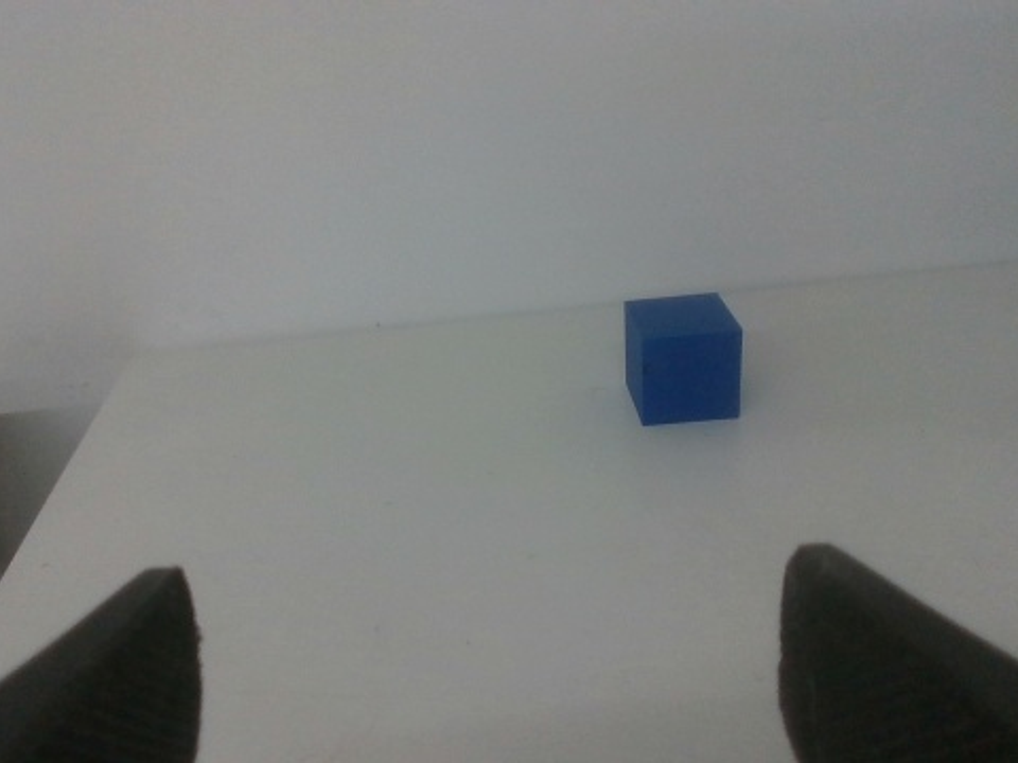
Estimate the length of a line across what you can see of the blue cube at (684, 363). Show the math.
Actual size: about 6.6 cm
Endpoints: (679, 298), (689, 420)
Size in the image = sqrt((689 - 679)^2 + (420 - 298)^2) = 122 px
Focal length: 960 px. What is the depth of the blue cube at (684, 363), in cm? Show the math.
Distance = focal length * actual size / size in the image = 960 * 6.6 / 122 = 51.9 cm
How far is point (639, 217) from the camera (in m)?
0.614
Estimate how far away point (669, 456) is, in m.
0.469
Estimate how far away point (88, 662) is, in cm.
9.2
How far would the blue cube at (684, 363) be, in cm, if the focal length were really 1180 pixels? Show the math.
Distance = focal length * actual size / size in the image = 1180 * 6.6 / 122 = 63.8 cm
